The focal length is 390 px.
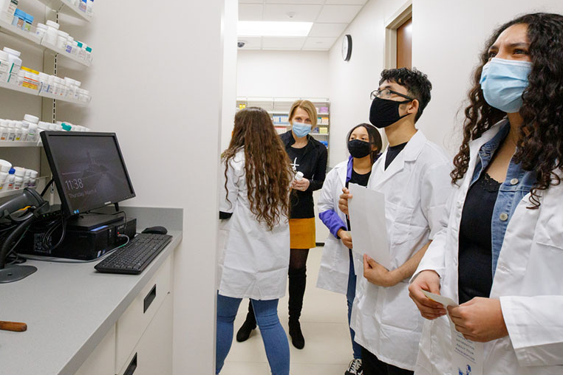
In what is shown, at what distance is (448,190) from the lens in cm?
132

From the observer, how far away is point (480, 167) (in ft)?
3.37

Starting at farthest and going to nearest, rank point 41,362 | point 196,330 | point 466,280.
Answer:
1. point 196,330
2. point 466,280
3. point 41,362

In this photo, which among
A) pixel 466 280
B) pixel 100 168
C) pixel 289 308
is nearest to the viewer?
pixel 466 280

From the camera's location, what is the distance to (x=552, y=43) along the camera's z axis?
0.85 metres

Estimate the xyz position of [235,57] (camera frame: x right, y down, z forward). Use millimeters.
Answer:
(-448, -1260, 3746)

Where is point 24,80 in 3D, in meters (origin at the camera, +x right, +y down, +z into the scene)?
(-0.82, -0.34, 1.24)

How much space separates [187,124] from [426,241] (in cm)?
113

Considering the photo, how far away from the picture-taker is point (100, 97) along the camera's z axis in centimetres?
176

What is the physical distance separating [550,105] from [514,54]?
0.53 ft

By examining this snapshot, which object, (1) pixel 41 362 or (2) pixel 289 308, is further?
(2) pixel 289 308

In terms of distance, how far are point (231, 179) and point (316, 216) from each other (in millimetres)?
3374

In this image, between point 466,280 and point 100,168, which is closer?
point 466,280

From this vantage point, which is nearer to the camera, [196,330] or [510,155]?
[510,155]

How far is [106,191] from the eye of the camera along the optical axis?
59.6 inches

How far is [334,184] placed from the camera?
2.20 meters

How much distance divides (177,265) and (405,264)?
1.01 meters

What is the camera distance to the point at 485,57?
1049 millimetres

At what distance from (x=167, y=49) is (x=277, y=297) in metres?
1.28

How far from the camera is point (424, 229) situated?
140 centimetres

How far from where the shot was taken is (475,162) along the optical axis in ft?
3.35

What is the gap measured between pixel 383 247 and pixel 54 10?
1.67 metres

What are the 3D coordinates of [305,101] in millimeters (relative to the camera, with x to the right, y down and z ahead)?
(175, -626, 2803)
